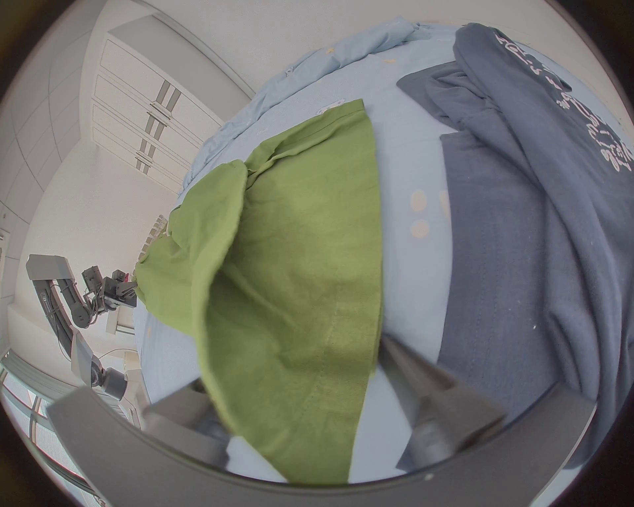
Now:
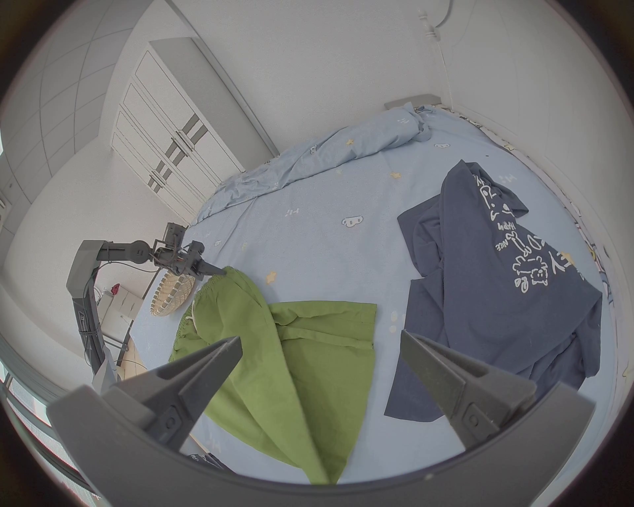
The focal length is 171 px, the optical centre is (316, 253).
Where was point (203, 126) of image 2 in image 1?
[176, 90]
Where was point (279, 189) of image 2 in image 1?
[254, 122]
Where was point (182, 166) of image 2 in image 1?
[164, 138]
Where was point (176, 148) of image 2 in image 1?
[154, 121]
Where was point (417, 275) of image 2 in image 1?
[449, 129]
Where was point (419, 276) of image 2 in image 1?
[453, 130]
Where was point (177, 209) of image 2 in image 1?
[167, 183]
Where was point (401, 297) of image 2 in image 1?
[429, 162]
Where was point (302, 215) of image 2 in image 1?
[271, 129]
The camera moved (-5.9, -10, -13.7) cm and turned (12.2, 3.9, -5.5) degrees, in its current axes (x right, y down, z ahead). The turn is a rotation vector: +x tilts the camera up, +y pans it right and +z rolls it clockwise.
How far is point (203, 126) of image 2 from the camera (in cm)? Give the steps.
Same point in image 1: (176, 90)
Lens distortion: too large to triangulate
Estimated depth ≈ 99.5 cm
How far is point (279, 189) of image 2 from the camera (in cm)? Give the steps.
Same point in image 1: (254, 122)
Lens distortion: too large to triangulate
Estimated depth ≈ 72.5 cm
